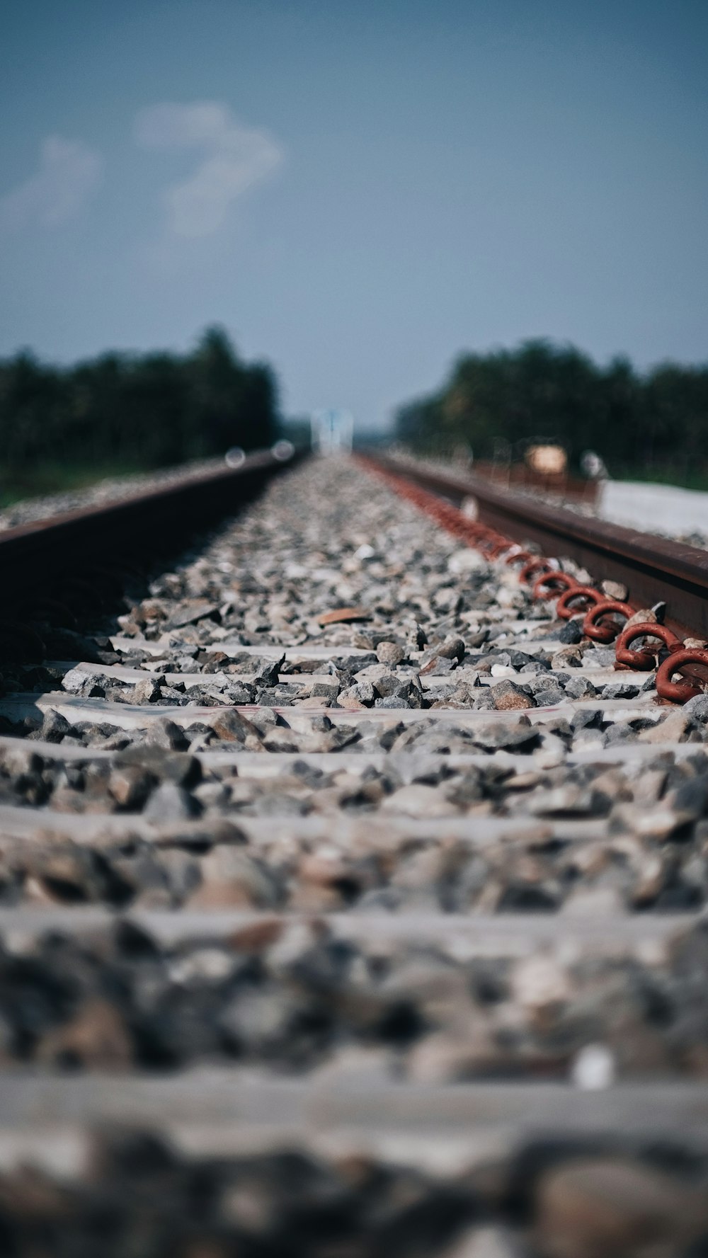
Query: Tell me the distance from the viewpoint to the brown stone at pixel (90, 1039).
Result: The depth of the brown stone at pixel (90, 1039) is 833 millimeters.
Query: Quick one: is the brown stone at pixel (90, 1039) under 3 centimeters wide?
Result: no
